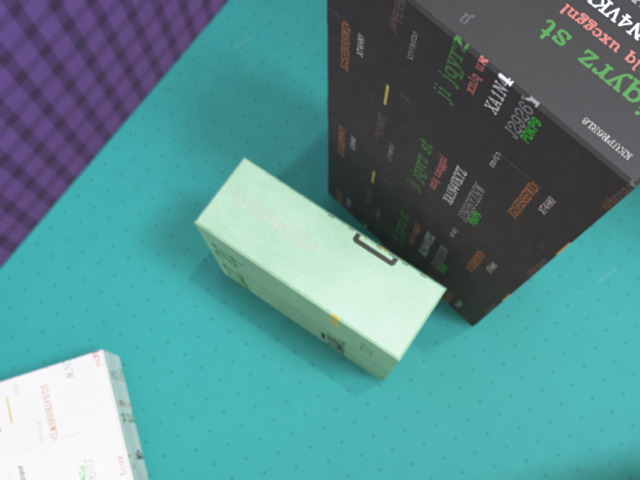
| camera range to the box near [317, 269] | 0.240 m |
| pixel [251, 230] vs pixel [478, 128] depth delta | 0.069 m |
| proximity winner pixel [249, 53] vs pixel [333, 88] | pixel [333, 88] |
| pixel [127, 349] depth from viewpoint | 0.309 m |
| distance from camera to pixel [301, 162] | 0.331 m |
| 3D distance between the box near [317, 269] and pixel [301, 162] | 0.102 m |
